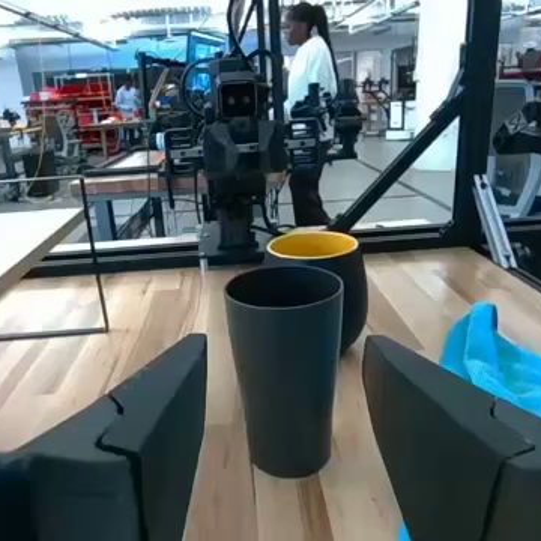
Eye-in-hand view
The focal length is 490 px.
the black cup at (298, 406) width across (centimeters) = 6.2
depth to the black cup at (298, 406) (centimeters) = 30.6
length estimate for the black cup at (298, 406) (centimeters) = 14.4
